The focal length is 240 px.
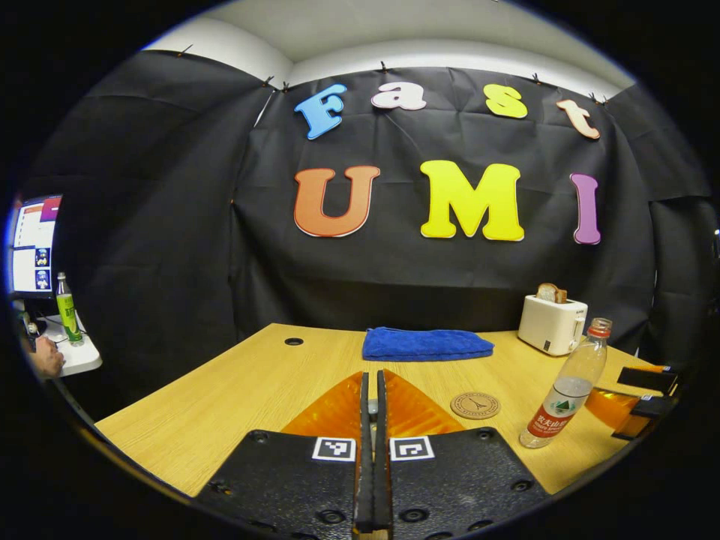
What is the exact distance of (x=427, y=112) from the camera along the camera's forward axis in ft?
2.328

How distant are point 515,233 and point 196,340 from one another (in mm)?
1160

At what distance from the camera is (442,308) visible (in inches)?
27.26

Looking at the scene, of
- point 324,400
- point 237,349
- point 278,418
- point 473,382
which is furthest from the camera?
point 237,349

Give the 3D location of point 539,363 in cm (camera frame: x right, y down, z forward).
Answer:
(43.1, 25.8, 41.7)

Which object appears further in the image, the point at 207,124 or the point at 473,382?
the point at 207,124

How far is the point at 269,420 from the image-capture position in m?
0.279

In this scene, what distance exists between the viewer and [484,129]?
2.180 feet

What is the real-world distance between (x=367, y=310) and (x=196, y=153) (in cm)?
91.8

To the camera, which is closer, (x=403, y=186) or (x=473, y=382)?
(x=473, y=382)

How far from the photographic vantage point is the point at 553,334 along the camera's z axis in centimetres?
43.9

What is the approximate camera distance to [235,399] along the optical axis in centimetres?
31.9

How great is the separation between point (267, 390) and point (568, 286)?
3.027ft

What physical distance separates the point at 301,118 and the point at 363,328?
1.029 metres

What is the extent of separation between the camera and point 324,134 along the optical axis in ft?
2.727

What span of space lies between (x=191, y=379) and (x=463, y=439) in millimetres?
503

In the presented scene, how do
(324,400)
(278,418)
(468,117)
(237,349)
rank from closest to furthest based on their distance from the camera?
(324,400)
(278,418)
(237,349)
(468,117)

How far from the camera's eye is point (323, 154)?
825 millimetres

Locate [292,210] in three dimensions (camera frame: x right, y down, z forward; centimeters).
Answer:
(-24.5, -24.2, 81.3)

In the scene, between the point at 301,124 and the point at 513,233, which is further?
the point at 301,124

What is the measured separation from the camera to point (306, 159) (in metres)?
0.836

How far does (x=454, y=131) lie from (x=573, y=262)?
2.216 ft

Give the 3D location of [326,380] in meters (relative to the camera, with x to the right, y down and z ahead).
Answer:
(-0.069, 0.248, 0.426)
